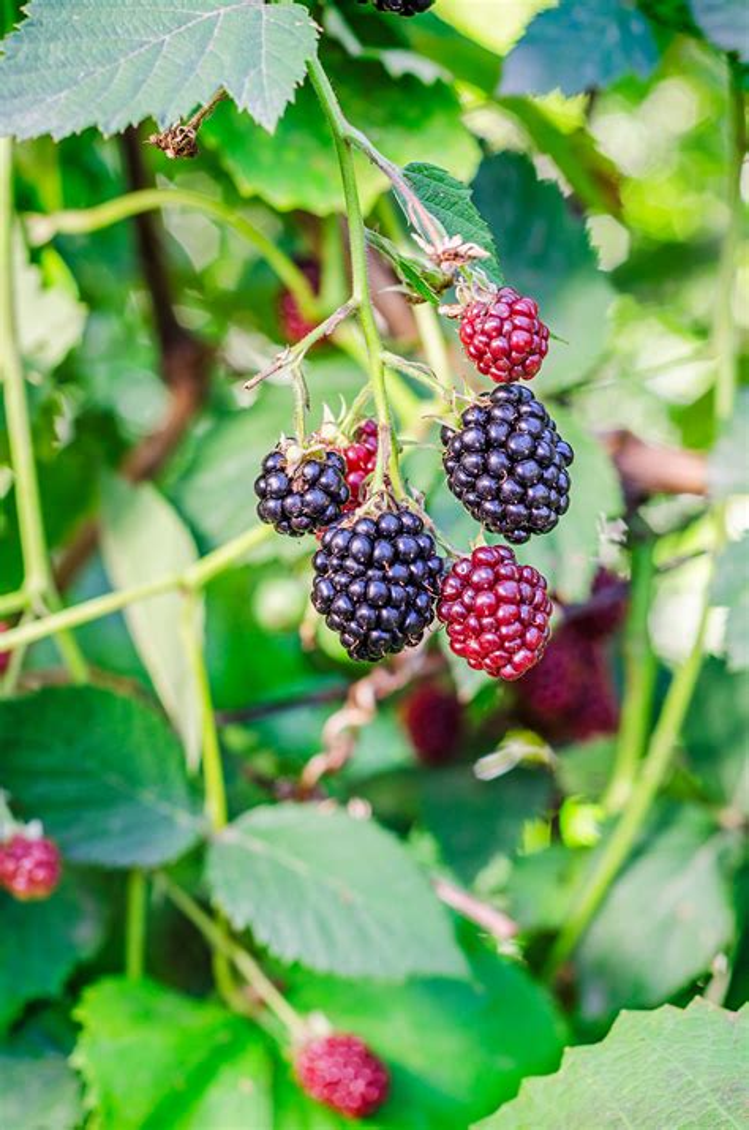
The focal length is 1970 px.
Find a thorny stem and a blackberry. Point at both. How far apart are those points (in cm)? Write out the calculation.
Thorny stem: pixel (361, 278), depth ≈ 28.0 cm
Blackberry: pixel (509, 463), depth ≈ 28.8 cm
Difference across the image ≈ 3.4 cm
Depth difference = 28.8 − 28.0 = 0.8 cm
Straight-line distance = √(difference across the image² + depth difference²) = √(3.4² + 0.8²) = 3.5 cm
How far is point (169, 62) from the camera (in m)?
0.288
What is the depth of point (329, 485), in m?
0.289
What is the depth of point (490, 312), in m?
0.283
